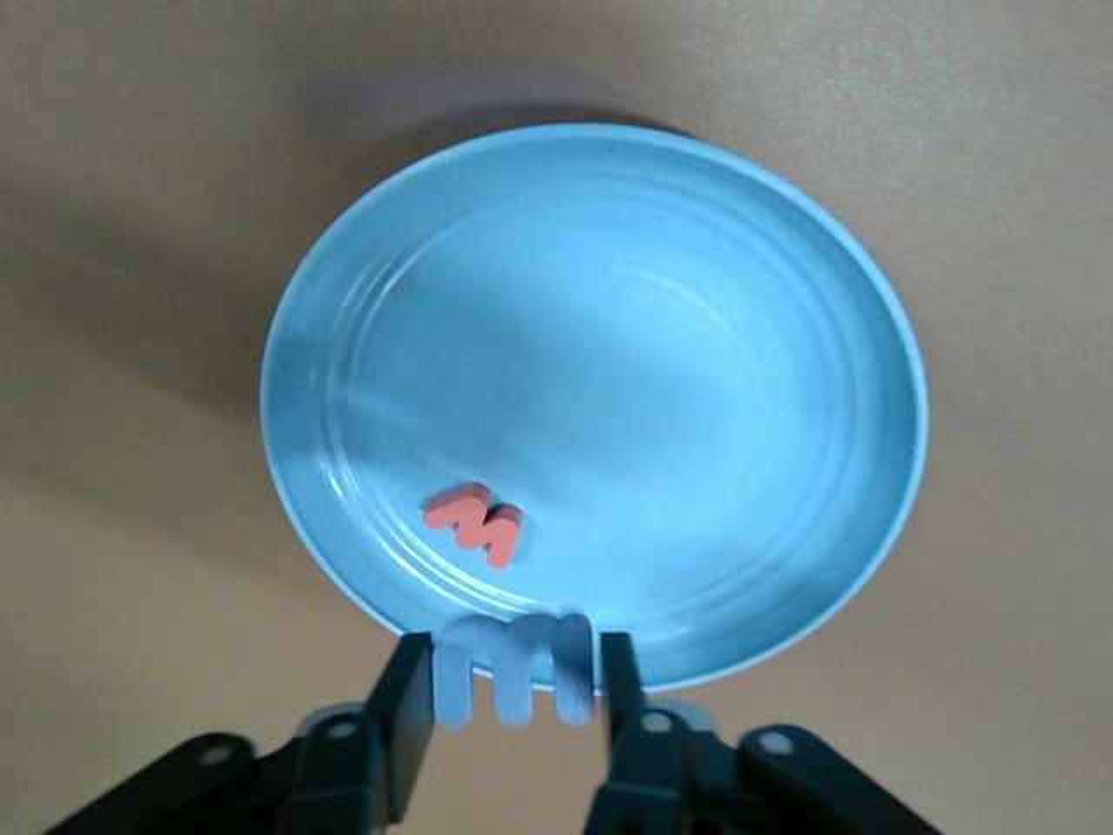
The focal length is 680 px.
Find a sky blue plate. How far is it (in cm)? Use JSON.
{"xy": [604, 322], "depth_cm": 20.1}
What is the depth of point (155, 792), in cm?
9.8
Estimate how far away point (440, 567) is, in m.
0.248
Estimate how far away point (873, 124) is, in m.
0.173
